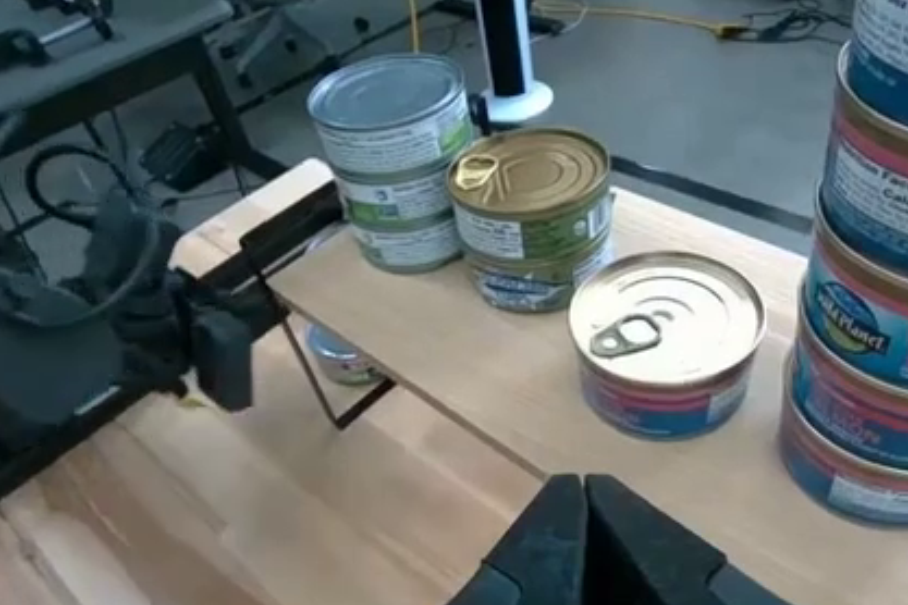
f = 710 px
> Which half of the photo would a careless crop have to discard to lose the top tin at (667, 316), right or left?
right
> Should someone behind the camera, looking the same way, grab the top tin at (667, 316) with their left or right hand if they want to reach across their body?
left
